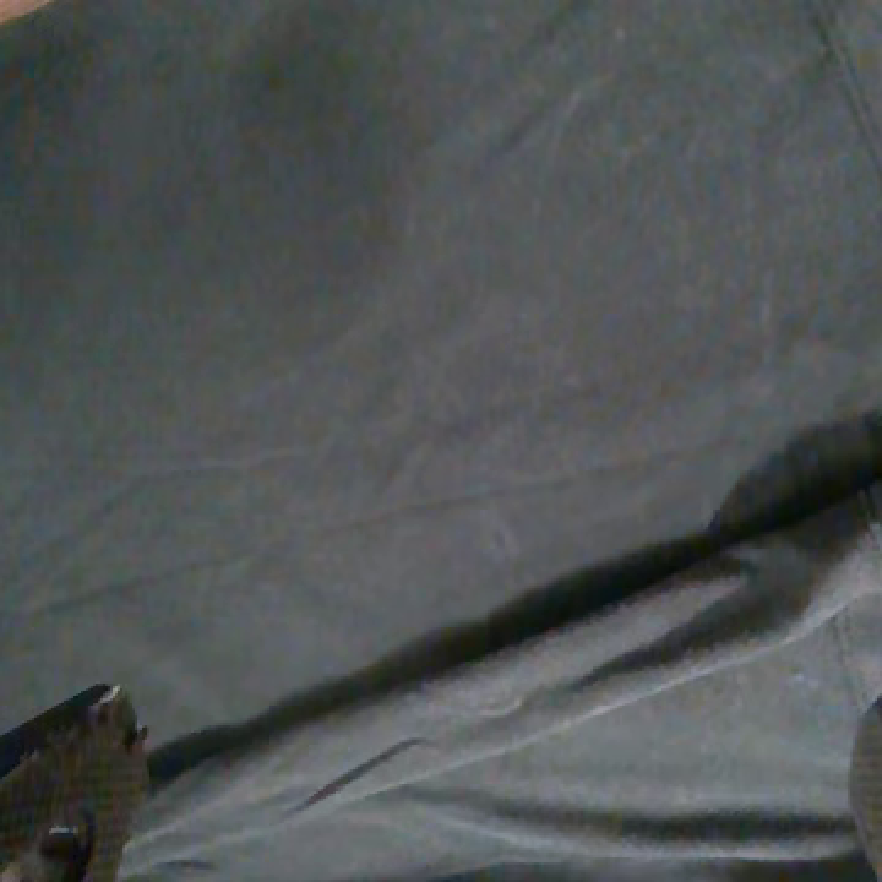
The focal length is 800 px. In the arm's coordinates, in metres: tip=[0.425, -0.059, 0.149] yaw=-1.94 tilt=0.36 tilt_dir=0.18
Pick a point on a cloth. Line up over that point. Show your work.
Cloth: pixel (383, 376)
Where the gripper would land: (596, 488)
Gap right in the image ≈ -0.069 m
Gap up in the image ≈ 0.034 m
Image right, in the arm's axes = (cos(yaw), sin(yaw)) = (cos(-1.94), sin(-1.94)) = (-0.361, -0.933)
Image up, in the arm's axes = (-sin(yaw), cos(yaw)) = (0.933, -0.361)
Move = gap right × image right + gap up × image up = -0.069 × (-0.361, -0.933) + 0.034 × (0.933, -0.361) = (0.057, 0.052) m
New position = tip + move = (0.425, -0.059) + (0.057, 0.052) = (0.482, -0.007) m
Length of the move = √(0.057² + 0.052²) = 0.077 m
Lined up before the move (within 0.02 m)? 0.077 ≥ 0.02, so no
